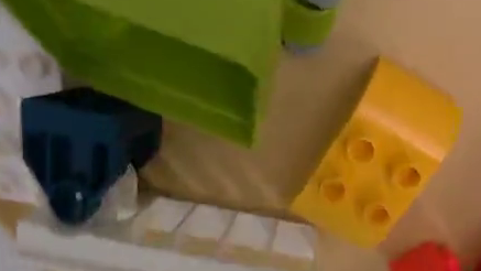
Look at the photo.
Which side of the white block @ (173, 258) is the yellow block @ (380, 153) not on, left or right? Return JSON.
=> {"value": "left"}
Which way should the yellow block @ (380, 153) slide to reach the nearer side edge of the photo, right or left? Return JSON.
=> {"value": "right"}
